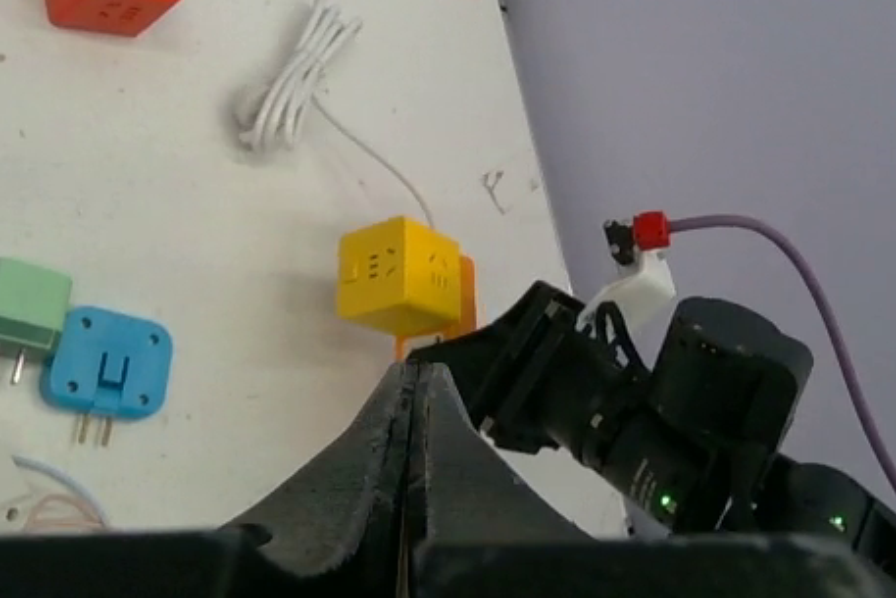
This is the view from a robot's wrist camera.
Scanning the image like a line of Arabic text, which would you come to first, the yellow cube at <397, 265> or the blue plug?
the yellow cube
If I'm looking into the lens and want the yellow cube at <397, 265> moved next to the blue plug, do I move it to my right or left?
right
For a loop over y counting down from height-1 in top-left-origin pixel coordinates, which is reached first, the blue plug or the yellow cube at <397, 265>?
the blue plug
